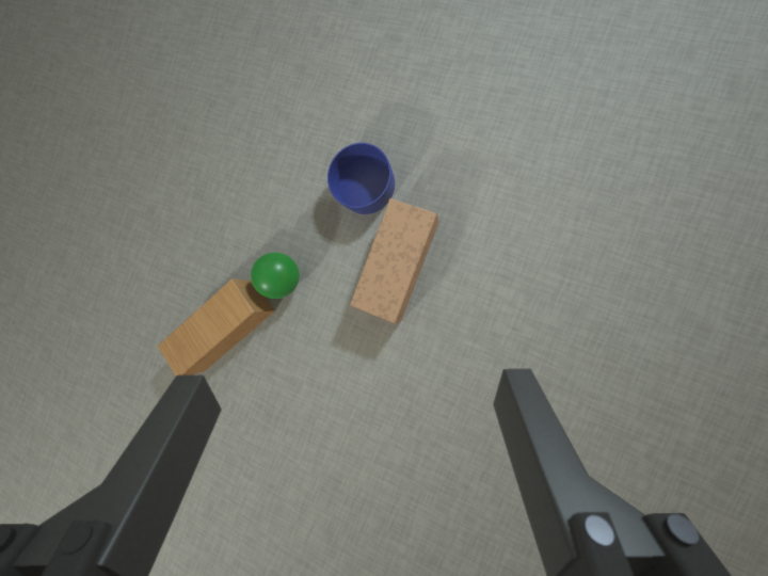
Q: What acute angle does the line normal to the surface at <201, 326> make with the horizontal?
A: 90°
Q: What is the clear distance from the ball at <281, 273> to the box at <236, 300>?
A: 0.3 inches
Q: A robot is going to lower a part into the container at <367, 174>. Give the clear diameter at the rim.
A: 2.0 inches
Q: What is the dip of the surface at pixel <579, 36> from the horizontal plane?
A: 0°
